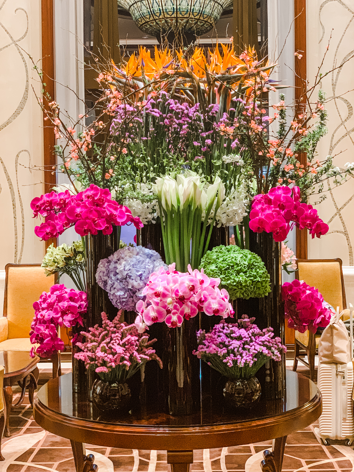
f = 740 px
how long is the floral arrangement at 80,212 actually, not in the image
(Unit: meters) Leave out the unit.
0.48

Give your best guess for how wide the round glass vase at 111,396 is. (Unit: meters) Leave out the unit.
0.18

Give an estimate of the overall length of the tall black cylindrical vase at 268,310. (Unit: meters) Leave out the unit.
0.79

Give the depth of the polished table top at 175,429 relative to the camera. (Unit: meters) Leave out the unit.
3.09

